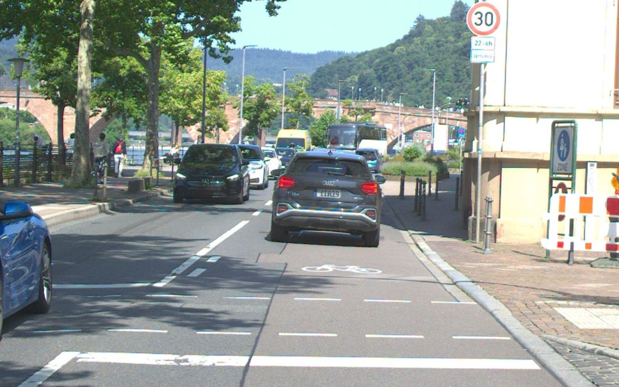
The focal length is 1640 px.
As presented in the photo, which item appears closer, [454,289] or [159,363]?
[159,363]

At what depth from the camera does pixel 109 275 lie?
757 inches

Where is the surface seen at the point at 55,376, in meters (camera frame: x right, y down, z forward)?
(-1.66, 1.19, 10.77)

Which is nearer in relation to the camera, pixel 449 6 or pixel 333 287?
pixel 333 287

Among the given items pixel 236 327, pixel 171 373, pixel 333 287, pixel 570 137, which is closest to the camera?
pixel 171 373

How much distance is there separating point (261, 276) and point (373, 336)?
5773mm

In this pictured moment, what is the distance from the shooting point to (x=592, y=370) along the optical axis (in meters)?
11.4

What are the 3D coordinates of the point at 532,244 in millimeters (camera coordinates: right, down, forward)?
(3853, 882, 28210)

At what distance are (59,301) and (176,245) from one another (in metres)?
10.4

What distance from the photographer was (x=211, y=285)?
1794 centimetres

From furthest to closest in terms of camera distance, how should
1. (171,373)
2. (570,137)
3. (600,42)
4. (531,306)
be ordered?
(600,42) → (570,137) → (531,306) → (171,373)

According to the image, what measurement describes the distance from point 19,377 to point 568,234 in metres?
18.3

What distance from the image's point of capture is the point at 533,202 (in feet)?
92.6

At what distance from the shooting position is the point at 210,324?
554 inches

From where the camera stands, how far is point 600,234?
28.1 meters

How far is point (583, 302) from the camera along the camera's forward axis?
55.0 ft

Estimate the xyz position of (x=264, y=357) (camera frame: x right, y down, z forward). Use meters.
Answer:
(-0.33, 1.19, 12.03)

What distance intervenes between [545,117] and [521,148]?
0.67 metres

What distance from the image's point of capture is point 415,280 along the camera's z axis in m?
19.6

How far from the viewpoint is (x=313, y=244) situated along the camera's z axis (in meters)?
26.7

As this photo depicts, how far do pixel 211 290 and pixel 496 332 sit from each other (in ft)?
14.2

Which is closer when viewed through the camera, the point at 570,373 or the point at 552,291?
the point at 570,373

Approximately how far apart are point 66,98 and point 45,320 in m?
60.9
